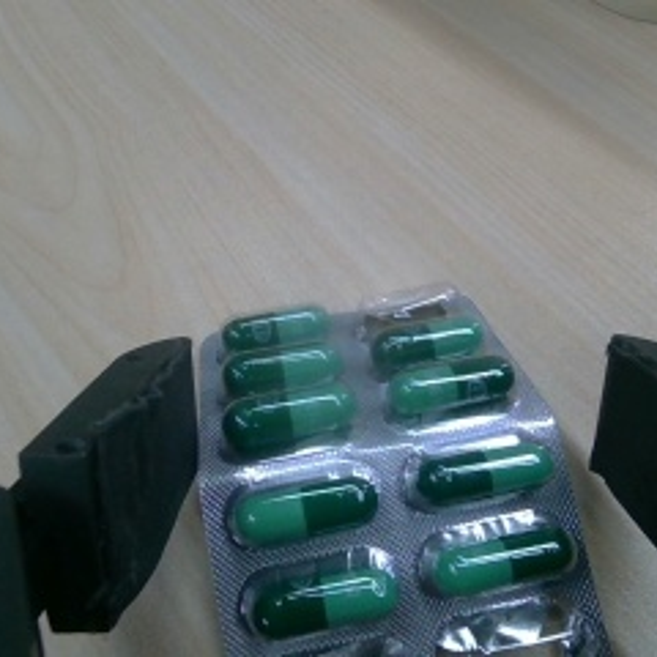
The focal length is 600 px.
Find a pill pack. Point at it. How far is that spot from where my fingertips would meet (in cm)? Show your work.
Where the fingertips would meet: at (391, 363), depth ≈ 11.2 cm
Pill pack: at (390, 516), depth ≈ 9.2 cm
Forward = object depth - fingertip depth = 9.2 - 11.2 = -2.0 cm
Right of the fingertips ≈ -0.2 cm
Down from the fingertips ≈ 2.3 cm
Straight-line distance = √(forward² + right² + down²) = √((-2.0)² + (-0.2)² + 2.3²) = 3.1 cm
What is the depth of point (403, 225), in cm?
14.3
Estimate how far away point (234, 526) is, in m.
0.091
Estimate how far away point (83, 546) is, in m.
0.063
